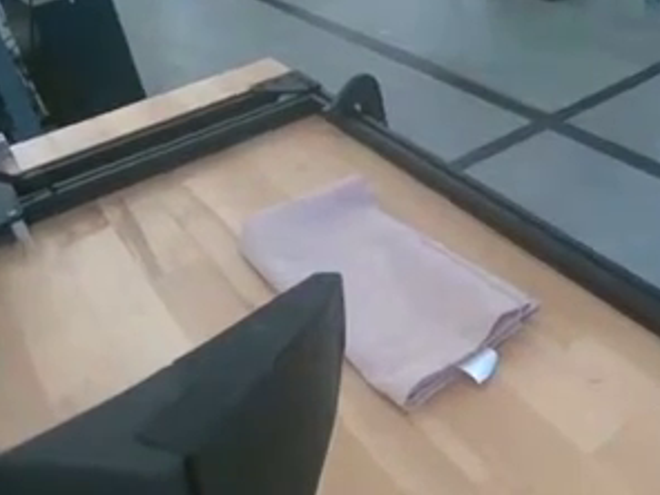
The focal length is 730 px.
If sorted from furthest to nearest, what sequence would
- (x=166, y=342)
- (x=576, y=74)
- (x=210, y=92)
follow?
(x=576, y=74) → (x=210, y=92) → (x=166, y=342)

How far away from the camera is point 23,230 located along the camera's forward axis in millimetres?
686

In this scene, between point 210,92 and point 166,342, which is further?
point 210,92

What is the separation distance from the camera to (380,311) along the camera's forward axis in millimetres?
505

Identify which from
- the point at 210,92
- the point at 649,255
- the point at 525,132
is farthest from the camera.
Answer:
the point at 525,132

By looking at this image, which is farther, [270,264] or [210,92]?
[210,92]

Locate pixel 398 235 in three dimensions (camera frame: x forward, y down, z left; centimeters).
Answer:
(56.3, -1.0, -5.4)

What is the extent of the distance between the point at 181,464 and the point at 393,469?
36.9 cm

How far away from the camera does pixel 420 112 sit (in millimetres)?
2606

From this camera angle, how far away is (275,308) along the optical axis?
0.095 m

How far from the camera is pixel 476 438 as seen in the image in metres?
0.416

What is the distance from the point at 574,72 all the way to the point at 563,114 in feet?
1.144

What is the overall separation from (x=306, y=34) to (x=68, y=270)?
115.91 inches

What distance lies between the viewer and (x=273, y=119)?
0.782 m

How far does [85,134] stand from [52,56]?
179.8cm

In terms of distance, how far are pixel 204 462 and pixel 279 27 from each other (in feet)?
11.909

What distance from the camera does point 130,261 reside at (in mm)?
629

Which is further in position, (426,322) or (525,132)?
(525,132)

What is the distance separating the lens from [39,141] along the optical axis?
0.842 meters

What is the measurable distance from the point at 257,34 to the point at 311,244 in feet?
10.107

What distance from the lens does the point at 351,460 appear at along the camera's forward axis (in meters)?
0.424

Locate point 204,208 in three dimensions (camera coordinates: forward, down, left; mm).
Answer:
(676, -36, 110)

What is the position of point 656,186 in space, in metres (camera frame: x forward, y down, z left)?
(1.981, -0.176, -0.950)
